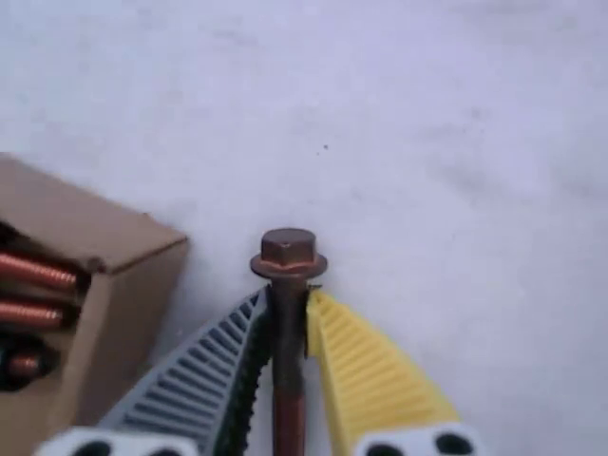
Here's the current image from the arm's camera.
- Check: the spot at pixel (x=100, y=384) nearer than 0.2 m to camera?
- Yes
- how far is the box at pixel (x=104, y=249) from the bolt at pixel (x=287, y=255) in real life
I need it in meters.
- Roughly 0.04 m
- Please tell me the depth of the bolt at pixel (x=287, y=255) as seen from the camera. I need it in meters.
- Roughly 0.11 m
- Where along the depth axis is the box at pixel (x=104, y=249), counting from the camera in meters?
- Roughly 0.10 m
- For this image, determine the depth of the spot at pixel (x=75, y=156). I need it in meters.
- Roughly 0.13 m
